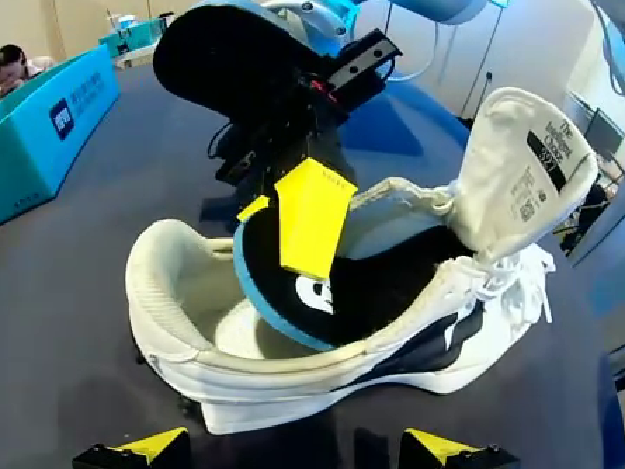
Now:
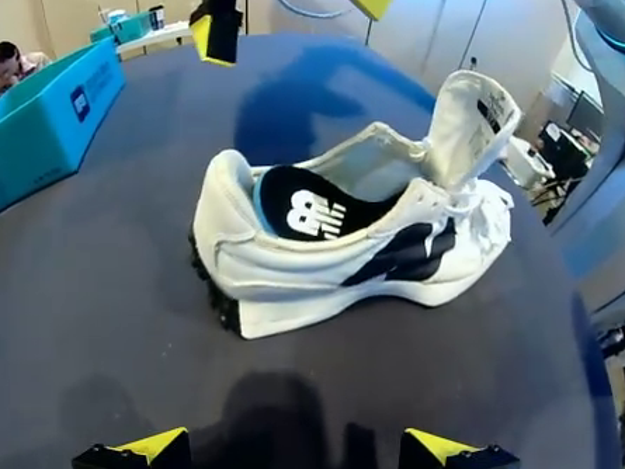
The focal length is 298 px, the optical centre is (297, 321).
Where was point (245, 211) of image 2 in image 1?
[176, 329]
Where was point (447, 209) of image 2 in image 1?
[479, 293]
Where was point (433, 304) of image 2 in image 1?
[445, 391]
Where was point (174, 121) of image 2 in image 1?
[161, 141]
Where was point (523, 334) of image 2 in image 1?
[543, 413]
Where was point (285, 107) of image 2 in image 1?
hidden
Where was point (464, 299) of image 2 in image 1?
[482, 381]
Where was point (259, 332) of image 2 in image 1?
[227, 429]
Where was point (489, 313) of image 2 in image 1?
[509, 393]
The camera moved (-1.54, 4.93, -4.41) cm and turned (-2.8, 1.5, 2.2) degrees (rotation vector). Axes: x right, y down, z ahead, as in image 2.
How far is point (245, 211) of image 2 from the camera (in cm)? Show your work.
In image 1: (176, 329)
Lens distortion: too large to triangulate
Estimated depth: about 12.9 cm
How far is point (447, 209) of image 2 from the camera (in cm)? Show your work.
In image 1: (479, 293)
Lens distortion: too large to triangulate
Estimated depth: about 16.1 cm
